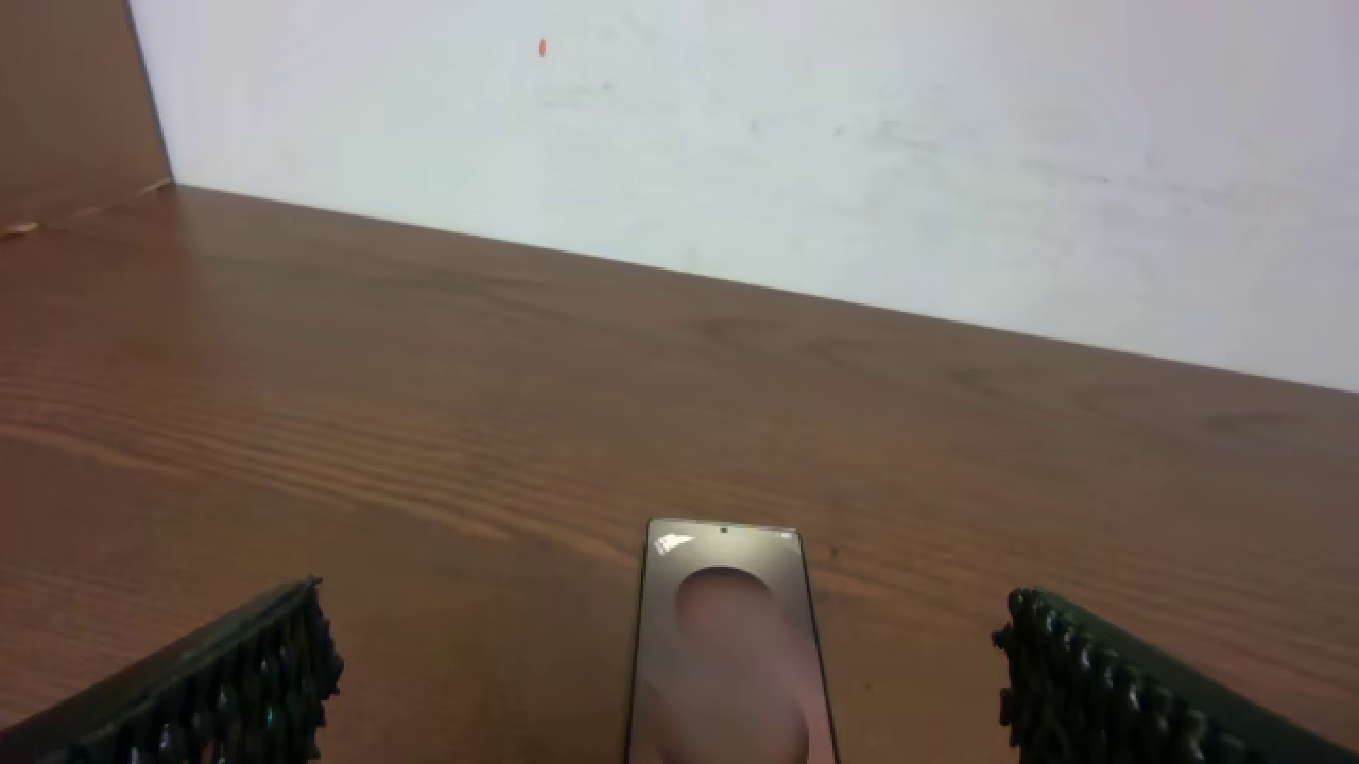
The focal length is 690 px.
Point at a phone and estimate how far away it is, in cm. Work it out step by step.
Position in the image: (729, 671)
Edge pixels: (635, 641), (818, 641)
Size in pixels = 818 - 635 = 183 px
Actual size ≈ 7.9 cm
Distance = focal length * actual size / size in pixels = 690 * 7.9 / 183 = 29.8 cm
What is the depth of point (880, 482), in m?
0.397
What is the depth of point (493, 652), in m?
0.274
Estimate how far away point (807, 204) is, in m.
0.582
